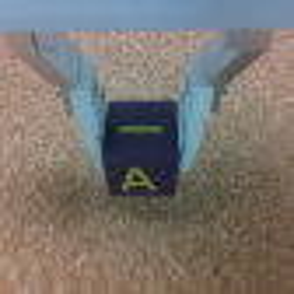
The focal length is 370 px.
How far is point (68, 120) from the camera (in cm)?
25.6
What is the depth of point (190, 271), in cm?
19.9
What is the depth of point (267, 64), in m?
0.291
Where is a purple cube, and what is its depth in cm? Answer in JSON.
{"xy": [141, 152], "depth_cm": 16.9}
